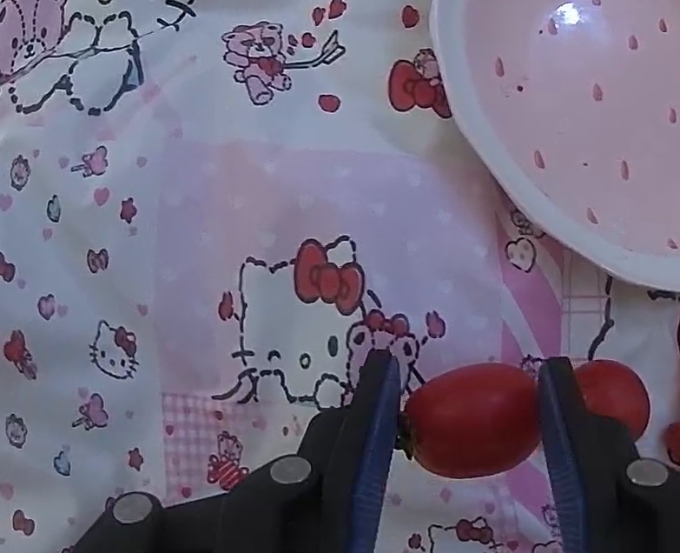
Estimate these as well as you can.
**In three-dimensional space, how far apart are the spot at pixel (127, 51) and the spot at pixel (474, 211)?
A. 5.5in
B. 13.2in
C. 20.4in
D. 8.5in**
A.

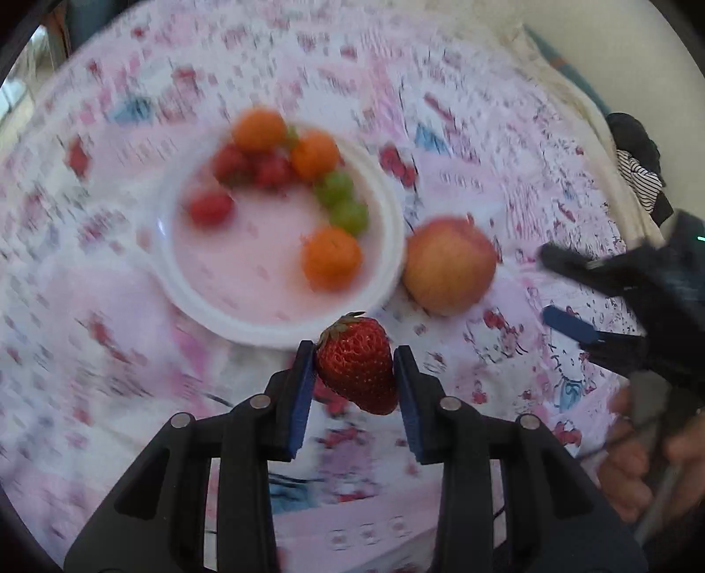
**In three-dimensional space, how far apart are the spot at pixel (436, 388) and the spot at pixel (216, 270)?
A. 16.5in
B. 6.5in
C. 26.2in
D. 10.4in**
B.

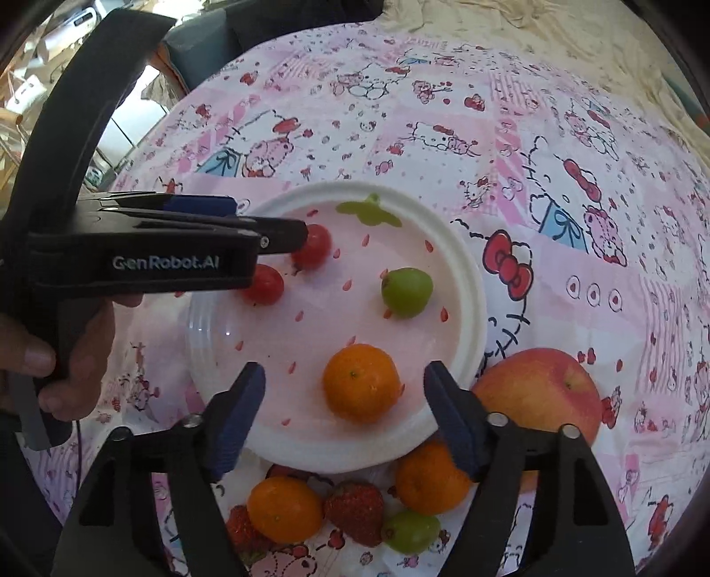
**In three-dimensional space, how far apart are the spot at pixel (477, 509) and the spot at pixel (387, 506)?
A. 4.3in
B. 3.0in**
A.

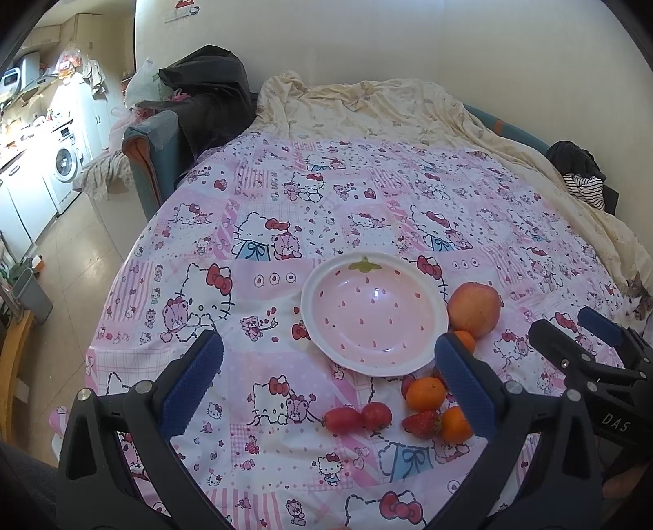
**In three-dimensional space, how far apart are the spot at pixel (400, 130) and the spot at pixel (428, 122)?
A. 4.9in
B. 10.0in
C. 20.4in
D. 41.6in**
B.

